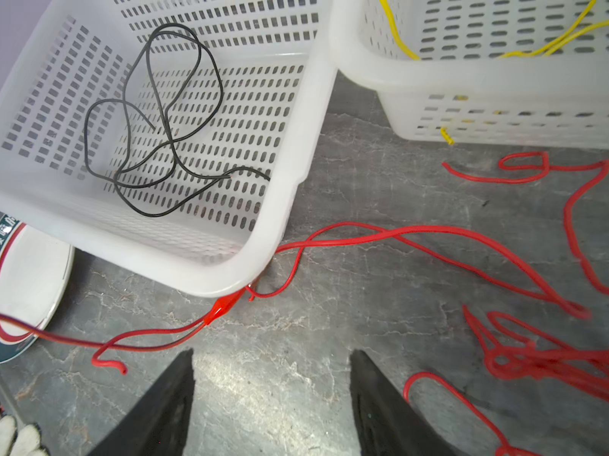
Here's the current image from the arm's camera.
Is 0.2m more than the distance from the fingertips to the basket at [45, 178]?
no

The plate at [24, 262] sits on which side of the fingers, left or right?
left

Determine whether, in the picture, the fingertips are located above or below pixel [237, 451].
above

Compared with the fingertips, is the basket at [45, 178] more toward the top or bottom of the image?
top

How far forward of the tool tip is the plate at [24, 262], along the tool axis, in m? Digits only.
0.226

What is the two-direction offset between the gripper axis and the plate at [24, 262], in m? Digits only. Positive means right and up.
-0.329, -0.116

